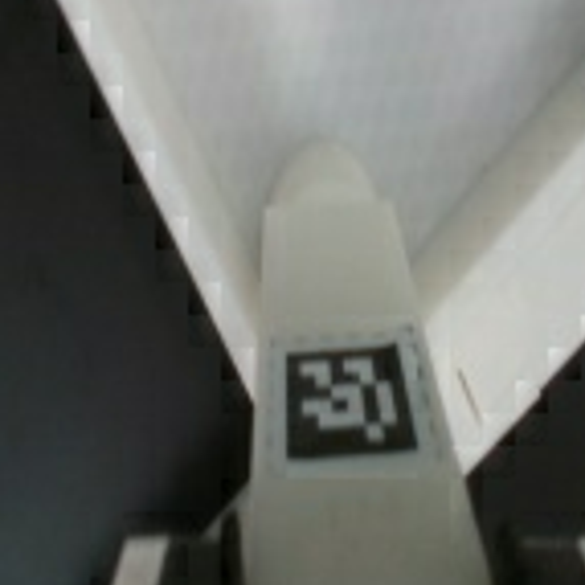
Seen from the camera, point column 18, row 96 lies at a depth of 18.3 centimeters.
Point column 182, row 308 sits 19.6 centimeters from the camera.
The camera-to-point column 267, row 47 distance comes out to 17.6 centimeters.
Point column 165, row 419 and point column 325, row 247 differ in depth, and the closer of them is point column 325, row 247.
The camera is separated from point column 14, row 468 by 20.7 centimeters.
